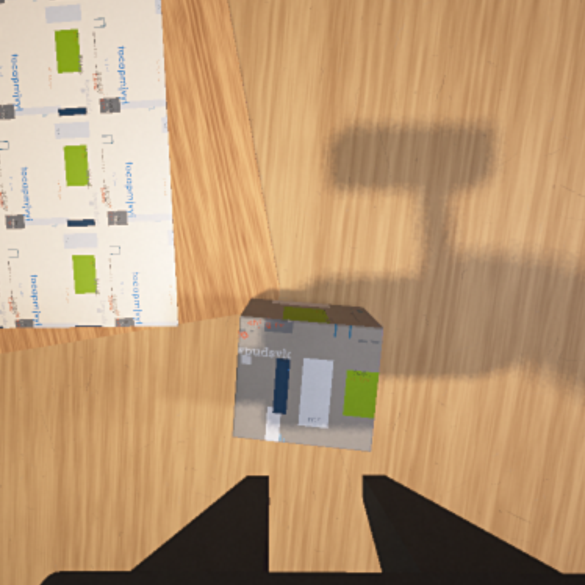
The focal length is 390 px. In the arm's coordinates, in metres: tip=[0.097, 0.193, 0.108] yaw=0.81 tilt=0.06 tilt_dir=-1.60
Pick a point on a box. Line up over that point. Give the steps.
Box: at (307, 374)
Going straight down, the gripper lands at: (307, 402)
Error right in the image ≈ 0.000 m
Error up in the image ≈ 0.013 m
Image right, in the arm's axes = (cos(yaw), sin(yaw)) = (cos(0.81), sin(0.81)) = (0.689, 0.724)
Image up, in the arm's axes = (-sin(yaw), cos(yaw)) = (-0.724, 0.689)
Move = error right × image right + error up × image up = 0.000 × (0.689, 0.724) + 0.013 × (-0.724, 0.689) = (-0.009, 0.009) m
New position = tip + move = (0.097, 0.193) + (-0.009, 0.009) = (0.088, 0.202) m
Distance to move = √((-0.009)² + 0.009²) = 0.013 m
Lined up to begin with (within 0.02 m)? 0.013 < 0.02, so yes
